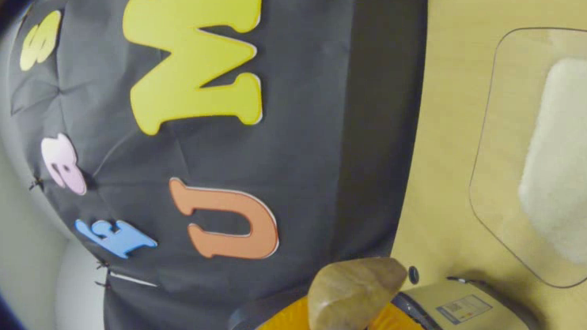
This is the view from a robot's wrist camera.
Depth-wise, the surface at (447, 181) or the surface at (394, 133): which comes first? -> the surface at (447, 181)
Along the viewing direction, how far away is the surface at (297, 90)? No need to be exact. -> 51 cm
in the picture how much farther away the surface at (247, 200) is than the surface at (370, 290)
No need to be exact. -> 58 cm
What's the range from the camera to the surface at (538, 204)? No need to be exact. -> 21 cm
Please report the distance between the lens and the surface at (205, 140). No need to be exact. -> 57 cm
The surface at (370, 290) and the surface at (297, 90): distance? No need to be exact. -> 48 cm
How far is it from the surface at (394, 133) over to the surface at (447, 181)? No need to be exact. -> 18 cm
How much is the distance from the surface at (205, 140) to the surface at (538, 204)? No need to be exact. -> 63 cm
